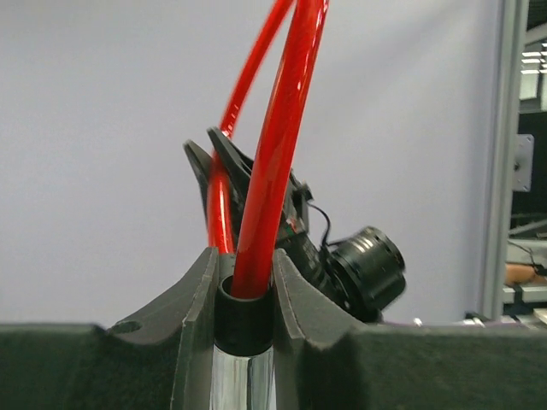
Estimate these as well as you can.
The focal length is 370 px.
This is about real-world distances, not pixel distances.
(1) Judging from the image, how far is the spot at pixel <457, 211> from the spot at pixel <472, 274>?
Solution: 13.0 cm
(2) Determine whether the spot at pixel <92, 278> is located at a distance greater than 160 cm from the camera.
Solution: No
(3) Of the spot at pixel <144, 250> and the spot at pixel <311, 255>, which lies nearer to the camera?
Solution: The spot at pixel <311, 255>
(4) How far back from the lens is the spot at pixel <472, 274>?
Solution: 72.5 cm
